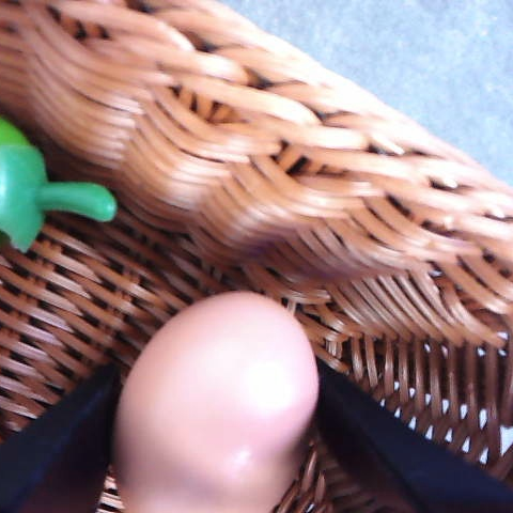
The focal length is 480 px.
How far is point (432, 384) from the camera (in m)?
0.122
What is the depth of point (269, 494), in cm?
10.0
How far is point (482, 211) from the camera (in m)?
0.083
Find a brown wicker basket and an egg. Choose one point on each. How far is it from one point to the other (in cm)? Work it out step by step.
Brown wicker basket: at (262, 175), depth: about 9.2 cm
Egg: at (219, 395), depth: about 9.5 cm
Offset in the image plane: about 4.3 cm
Depth offset = 9.5 - 9.2 = 0.3 cm
Total distance = sqrt(offset in the image plane^2 + depth offset^2) = sqrt(4.3^2 + 0.3^2) = 4.3 cm
